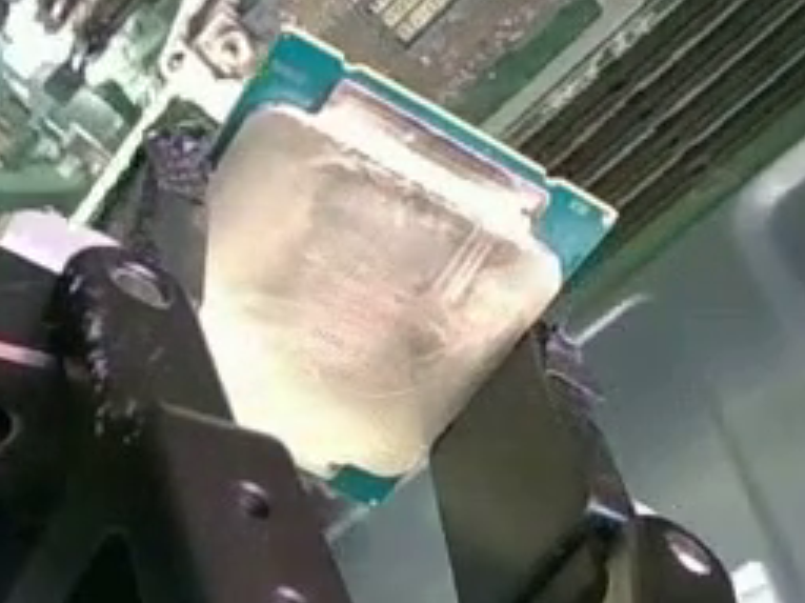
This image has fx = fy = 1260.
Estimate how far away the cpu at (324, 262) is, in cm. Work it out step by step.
Actual span ≈ 4.1 cm
Edge pixels: (205, 190), (494, 364)
Span in pixels = √((494 − 205)² + (364 − 190)²) = 337 px
Depth = focal length × actual span / span in pixels = 1260 × 4.1 / 337 = 15.3 cm
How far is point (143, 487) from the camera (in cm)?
8.6
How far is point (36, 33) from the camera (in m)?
0.278
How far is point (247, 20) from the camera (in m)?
0.274
